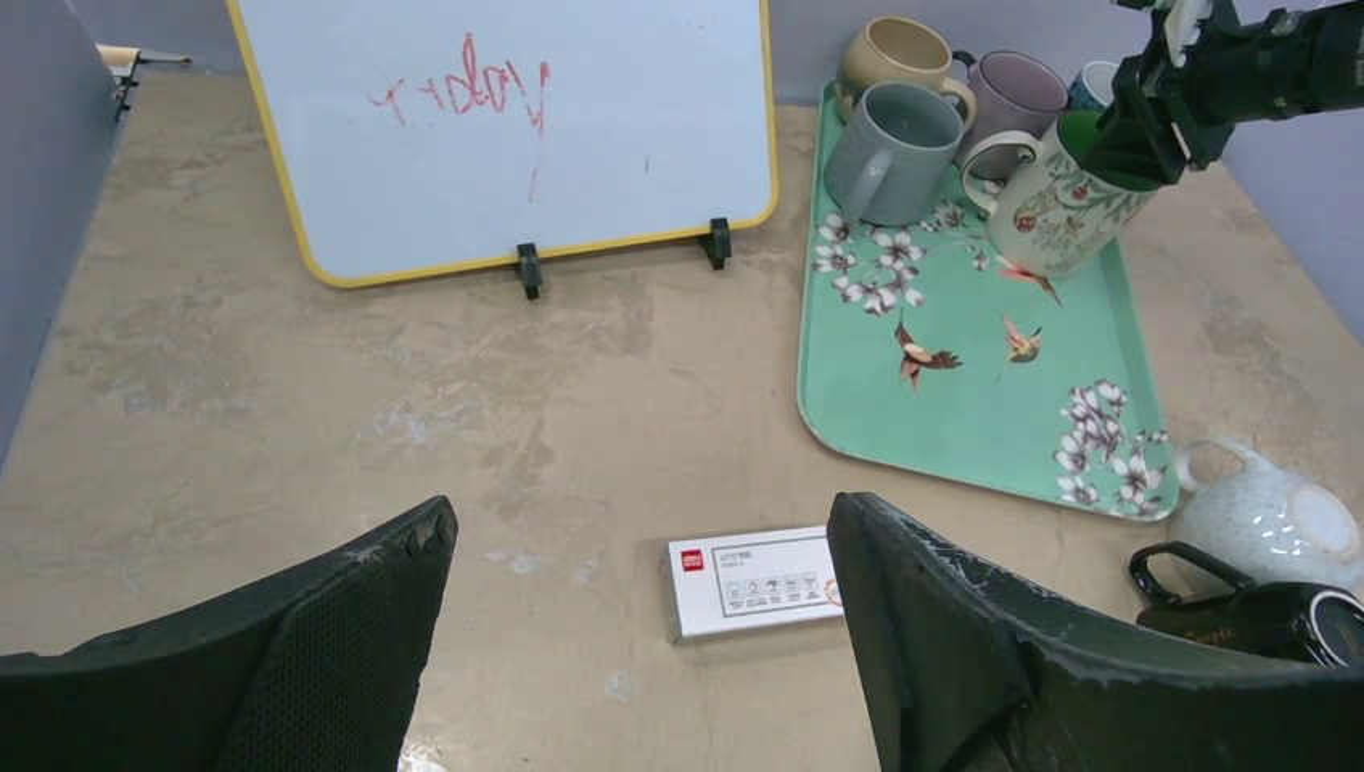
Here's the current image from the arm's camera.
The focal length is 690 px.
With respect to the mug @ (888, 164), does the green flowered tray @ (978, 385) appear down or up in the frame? Down.
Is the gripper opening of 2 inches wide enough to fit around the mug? No.
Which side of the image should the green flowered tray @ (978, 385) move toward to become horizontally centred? Left.
